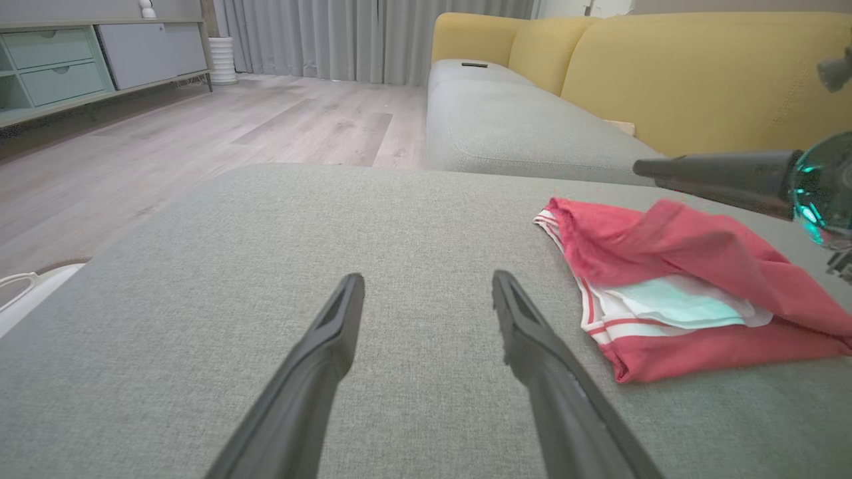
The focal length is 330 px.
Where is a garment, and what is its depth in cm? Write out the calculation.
Position in the image: (626, 247)
Endpoints: (693, 209), (693, 371)
Apparent size = 371 - 209 = 162 px
Actual size ~ 11.4 cm
Distance = focal length * actual size / apparent size = 330 * 11.4 / 162 = 23.2 cm
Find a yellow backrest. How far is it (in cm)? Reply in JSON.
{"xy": [546, 37], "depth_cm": 178.5}
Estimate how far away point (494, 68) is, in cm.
196.1
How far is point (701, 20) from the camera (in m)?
0.789
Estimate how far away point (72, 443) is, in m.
0.158
